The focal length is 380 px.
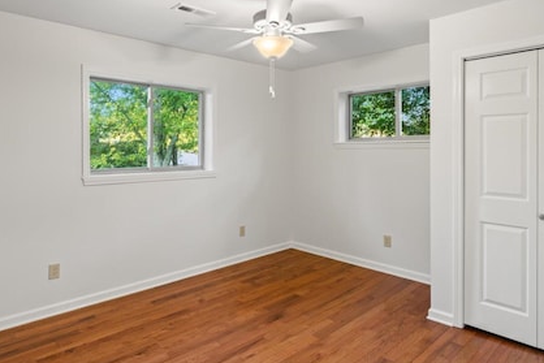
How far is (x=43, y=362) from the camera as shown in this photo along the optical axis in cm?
242

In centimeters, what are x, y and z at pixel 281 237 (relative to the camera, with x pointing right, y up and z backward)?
(12, -70, -496)

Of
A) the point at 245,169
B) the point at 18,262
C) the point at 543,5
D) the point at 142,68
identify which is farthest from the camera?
the point at 245,169

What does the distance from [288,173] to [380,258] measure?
153cm

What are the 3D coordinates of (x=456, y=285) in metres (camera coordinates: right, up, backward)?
(1.37, -0.76, -2.96)

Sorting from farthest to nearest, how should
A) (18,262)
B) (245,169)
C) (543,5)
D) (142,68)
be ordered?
(245,169)
(142,68)
(18,262)
(543,5)

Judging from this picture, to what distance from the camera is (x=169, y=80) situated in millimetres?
3656

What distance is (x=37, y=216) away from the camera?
294 cm

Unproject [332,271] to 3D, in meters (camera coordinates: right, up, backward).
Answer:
(0.64, -0.94, -4.17)

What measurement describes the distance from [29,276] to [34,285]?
0.09 m

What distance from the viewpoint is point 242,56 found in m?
4.07

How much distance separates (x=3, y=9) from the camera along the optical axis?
2597 mm

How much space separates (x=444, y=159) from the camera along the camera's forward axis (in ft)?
9.69

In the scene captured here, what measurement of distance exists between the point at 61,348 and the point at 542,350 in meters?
3.18

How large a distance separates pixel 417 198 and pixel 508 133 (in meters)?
1.31

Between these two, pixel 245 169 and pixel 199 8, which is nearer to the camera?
pixel 199 8

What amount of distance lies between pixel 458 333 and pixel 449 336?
3.6 inches

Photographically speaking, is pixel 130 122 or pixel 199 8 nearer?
pixel 199 8

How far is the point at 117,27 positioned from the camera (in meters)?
3.05

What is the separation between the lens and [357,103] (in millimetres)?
4442

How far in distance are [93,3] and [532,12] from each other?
296 cm

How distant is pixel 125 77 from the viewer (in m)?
3.35

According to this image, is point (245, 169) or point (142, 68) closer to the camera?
point (142, 68)
